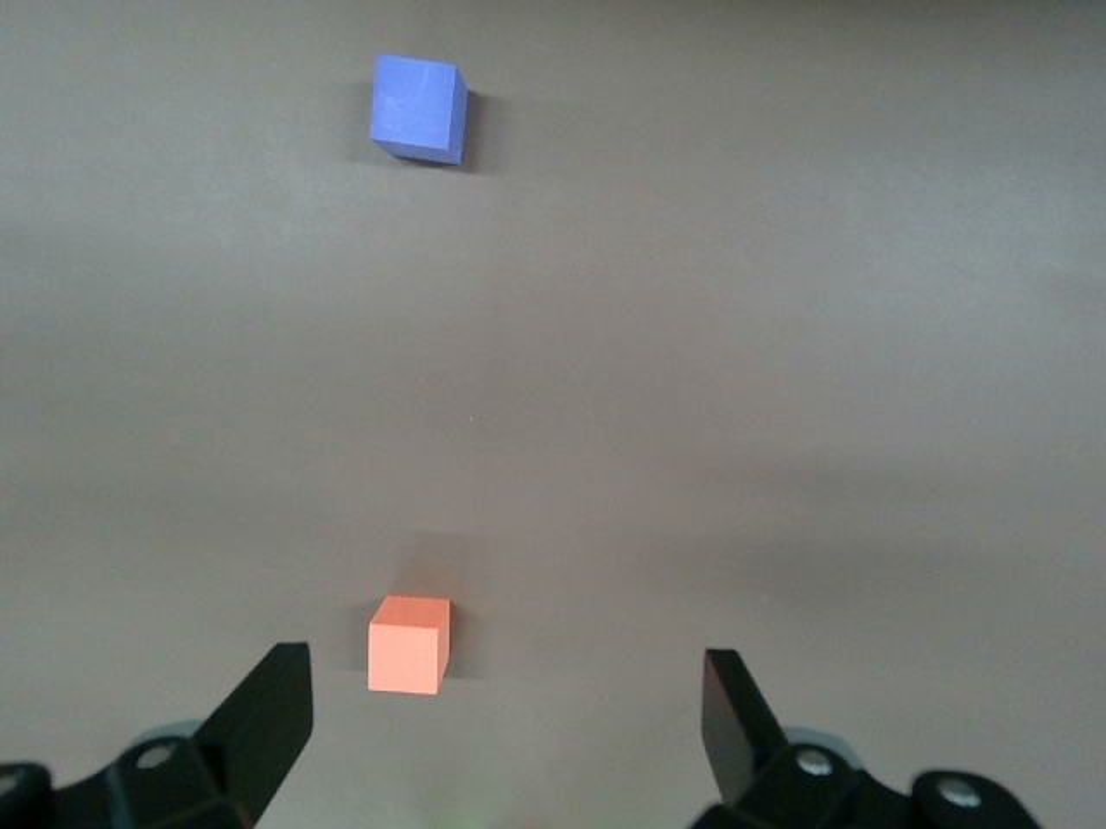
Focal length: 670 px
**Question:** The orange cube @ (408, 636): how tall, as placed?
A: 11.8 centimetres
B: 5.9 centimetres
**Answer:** B: 5.9 centimetres

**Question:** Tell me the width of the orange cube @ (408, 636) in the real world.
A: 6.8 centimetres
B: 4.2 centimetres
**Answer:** A: 6.8 centimetres

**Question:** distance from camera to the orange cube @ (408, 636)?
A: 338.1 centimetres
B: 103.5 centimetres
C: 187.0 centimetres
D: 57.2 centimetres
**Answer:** D: 57.2 centimetres

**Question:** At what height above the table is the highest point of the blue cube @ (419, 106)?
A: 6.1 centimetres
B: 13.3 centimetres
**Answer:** A: 6.1 centimetres

